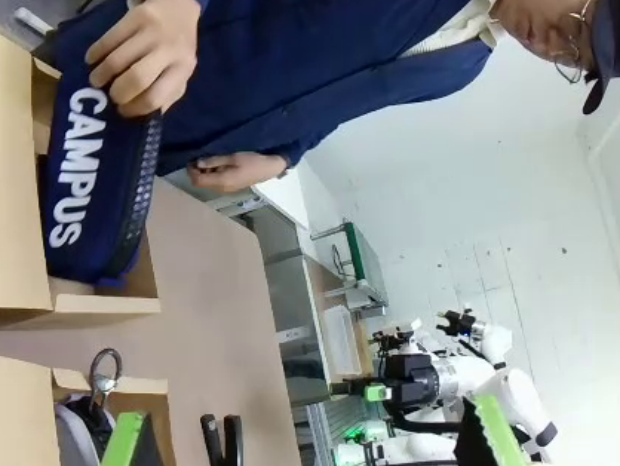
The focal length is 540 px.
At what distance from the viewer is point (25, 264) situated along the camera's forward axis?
373mm

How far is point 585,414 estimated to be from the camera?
322.7 cm

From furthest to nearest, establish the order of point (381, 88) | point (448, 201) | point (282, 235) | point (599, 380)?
point (448, 201)
point (599, 380)
point (282, 235)
point (381, 88)

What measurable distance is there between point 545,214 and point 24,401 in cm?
397.3

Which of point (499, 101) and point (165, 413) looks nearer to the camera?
point (165, 413)

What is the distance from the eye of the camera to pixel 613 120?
328.6 cm

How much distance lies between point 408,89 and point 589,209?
353.8cm

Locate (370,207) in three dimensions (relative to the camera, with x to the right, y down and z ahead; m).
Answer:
(0.472, -0.207, 4.210)

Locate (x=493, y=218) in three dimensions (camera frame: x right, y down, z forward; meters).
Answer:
(1.368, -0.120, 3.870)

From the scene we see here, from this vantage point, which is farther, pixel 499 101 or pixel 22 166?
pixel 499 101

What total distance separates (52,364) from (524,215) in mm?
3819

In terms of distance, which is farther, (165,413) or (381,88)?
(381,88)

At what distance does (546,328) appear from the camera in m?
3.505

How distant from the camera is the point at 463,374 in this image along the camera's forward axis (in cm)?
91.5

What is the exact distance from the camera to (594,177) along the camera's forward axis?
12.275 feet

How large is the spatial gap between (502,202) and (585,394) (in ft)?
5.020

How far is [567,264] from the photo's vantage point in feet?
11.827

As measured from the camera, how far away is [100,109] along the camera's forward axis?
1.403ft

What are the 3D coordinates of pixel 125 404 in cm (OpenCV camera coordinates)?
(-19.5, 17.9, 52.5)

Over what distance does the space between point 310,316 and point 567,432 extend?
227.7 centimetres

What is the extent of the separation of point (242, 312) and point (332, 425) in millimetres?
1117

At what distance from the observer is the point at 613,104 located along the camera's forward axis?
322.7 centimetres

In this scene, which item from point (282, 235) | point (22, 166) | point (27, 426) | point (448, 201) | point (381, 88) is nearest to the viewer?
point (27, 426)
